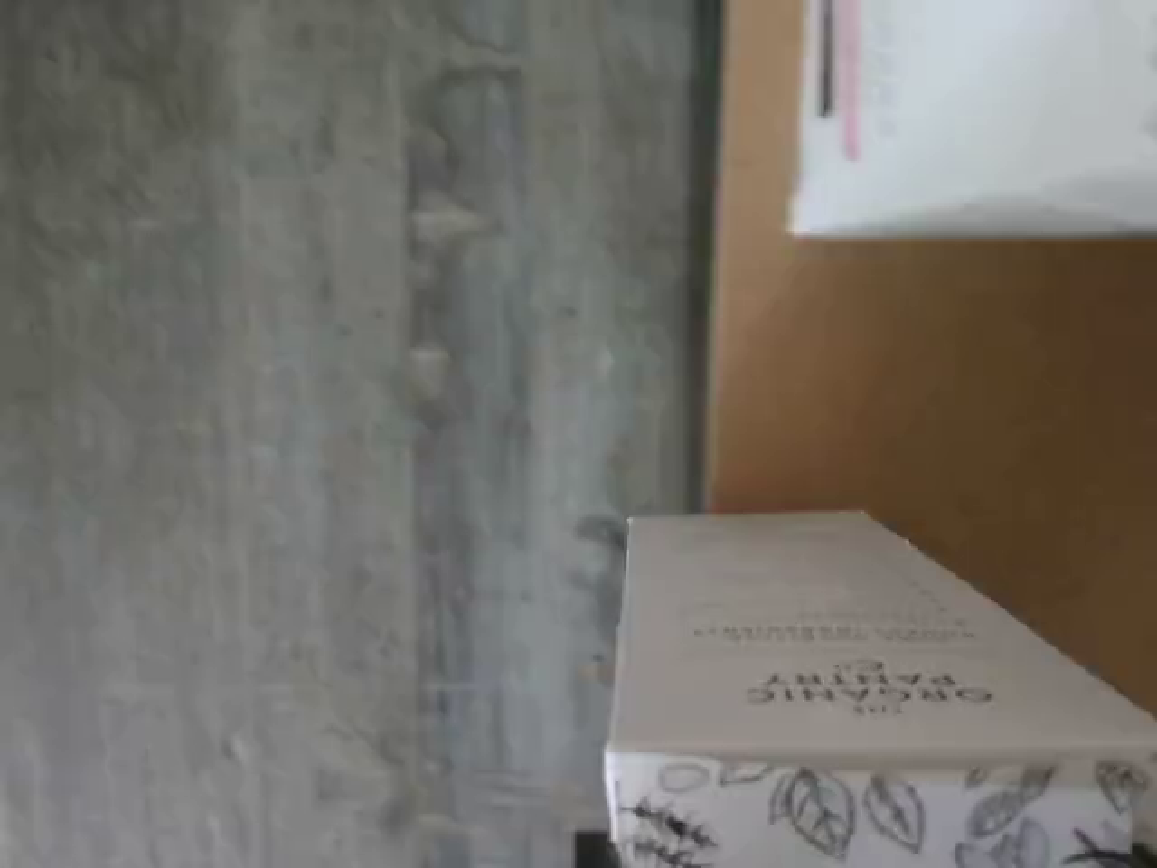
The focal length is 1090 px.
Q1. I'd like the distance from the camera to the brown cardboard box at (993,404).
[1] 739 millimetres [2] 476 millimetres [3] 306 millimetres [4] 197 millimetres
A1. 3

